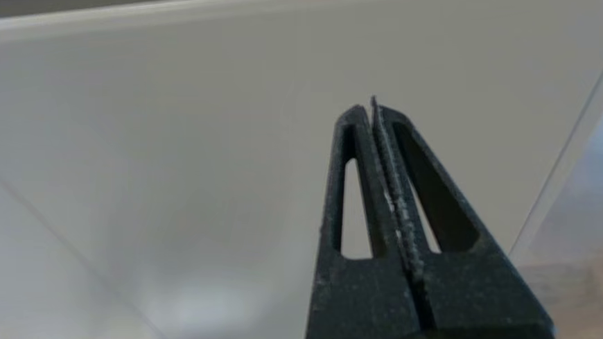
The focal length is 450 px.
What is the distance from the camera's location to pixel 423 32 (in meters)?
0.269

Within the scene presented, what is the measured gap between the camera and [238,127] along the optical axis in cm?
32.9

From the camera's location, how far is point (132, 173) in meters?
0.362

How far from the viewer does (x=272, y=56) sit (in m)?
0.275

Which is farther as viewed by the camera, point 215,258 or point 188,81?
point 215,258

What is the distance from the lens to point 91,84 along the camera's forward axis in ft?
0.948

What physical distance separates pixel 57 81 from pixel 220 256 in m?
0.252

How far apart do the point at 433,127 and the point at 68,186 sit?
0.972ft

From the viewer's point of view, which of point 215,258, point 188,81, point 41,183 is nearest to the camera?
point 188,81

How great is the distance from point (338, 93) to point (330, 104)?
12 millimetres

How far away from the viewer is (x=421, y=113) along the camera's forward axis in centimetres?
32.5

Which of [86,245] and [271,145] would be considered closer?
[271,145]

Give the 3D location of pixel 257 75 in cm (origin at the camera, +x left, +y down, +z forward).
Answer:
(2.8, -6.2, 28.9)

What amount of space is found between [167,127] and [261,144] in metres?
0.070

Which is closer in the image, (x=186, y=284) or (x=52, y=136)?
(x=52, y=136)

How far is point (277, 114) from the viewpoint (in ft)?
1.050

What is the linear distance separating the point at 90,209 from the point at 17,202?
5.6 cm

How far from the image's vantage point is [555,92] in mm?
311

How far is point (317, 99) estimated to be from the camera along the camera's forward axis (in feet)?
1.014

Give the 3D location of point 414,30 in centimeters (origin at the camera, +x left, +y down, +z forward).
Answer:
(-6.9, -8.5, 26.6)

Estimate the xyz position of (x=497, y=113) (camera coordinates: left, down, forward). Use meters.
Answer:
(-0.148, -0.042, 0.330)

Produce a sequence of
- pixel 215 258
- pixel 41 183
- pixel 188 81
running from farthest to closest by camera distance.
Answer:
pixel 215 258
pixel 41 183
pixel 188 81

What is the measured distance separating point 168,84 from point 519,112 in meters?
0.255
